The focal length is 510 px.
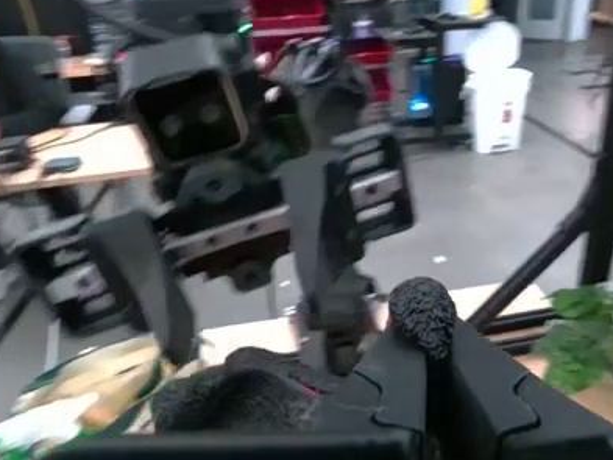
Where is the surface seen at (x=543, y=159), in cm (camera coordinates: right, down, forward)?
(181.8, -54.4, 367.2)

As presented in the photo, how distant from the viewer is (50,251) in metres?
0.244

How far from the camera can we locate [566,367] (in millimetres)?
556

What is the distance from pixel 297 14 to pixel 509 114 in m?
1.897

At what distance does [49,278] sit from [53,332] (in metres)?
2.434

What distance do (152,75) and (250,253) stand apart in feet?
0.304

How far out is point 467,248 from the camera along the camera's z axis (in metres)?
2.654

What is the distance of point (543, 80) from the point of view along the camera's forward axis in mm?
5291

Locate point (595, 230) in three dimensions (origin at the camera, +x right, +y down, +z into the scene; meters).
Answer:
(0.379, -0.001, 0.616)

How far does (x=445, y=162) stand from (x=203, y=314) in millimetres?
2264

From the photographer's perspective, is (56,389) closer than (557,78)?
Yes

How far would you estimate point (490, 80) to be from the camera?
3589mm

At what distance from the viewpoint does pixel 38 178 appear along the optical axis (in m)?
1.870

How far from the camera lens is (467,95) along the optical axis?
3755 millimetres

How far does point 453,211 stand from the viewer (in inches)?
120.39

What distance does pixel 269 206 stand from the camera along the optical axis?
0.831 feet

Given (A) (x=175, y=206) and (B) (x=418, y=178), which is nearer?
(A) (x=175, y=206)

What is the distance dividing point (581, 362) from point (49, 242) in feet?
1.846

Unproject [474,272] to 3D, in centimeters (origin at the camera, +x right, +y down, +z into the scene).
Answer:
(84.8, 21.1, 244.3)

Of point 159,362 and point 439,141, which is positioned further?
point 439,141

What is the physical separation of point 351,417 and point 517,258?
2688 millimetres

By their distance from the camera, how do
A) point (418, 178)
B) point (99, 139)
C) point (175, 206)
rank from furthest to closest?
1. point (418, 178)
2. point (99, 139)
3. point (175, 206)

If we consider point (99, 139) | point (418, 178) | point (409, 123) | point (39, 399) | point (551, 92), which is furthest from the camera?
point (551, 92)
